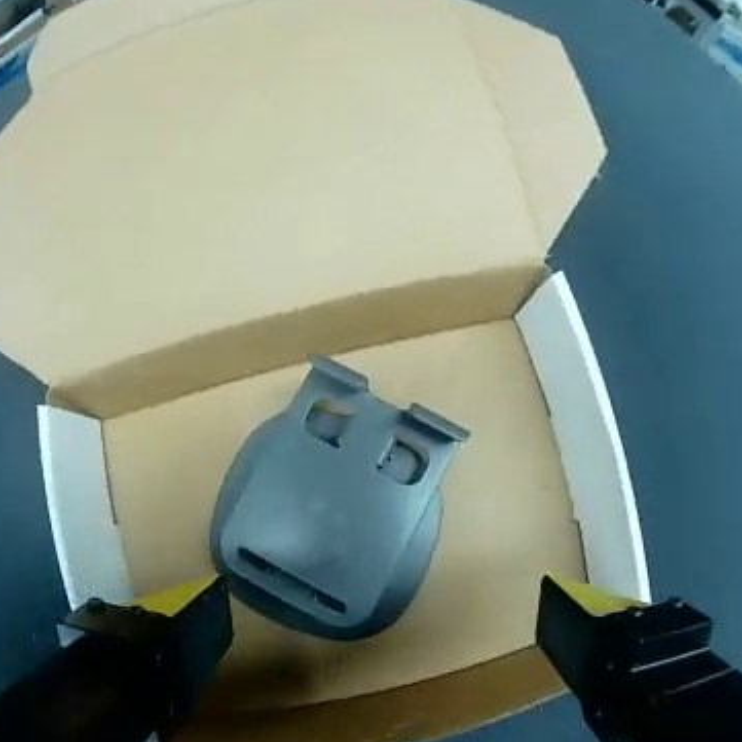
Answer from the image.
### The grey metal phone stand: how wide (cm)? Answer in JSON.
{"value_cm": 8.5}

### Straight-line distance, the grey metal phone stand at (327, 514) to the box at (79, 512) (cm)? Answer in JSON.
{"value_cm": 9.7}

